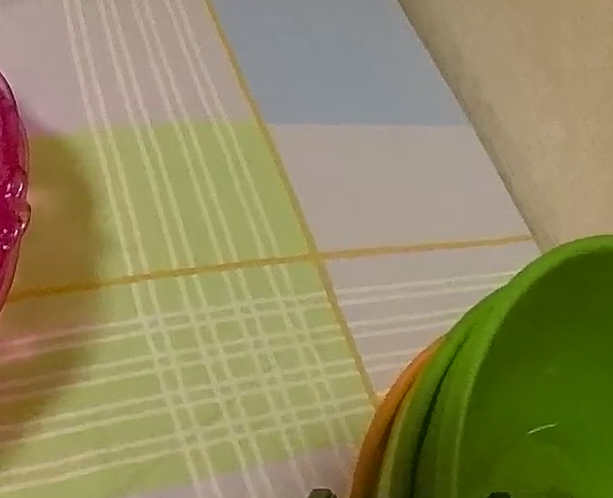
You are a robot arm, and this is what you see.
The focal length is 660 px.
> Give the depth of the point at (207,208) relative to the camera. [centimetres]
26.5cm
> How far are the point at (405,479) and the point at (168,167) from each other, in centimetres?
18.4cm
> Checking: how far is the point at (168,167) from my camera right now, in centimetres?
26.9cm
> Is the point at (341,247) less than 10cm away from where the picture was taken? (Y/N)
N
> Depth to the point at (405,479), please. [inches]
4.8in
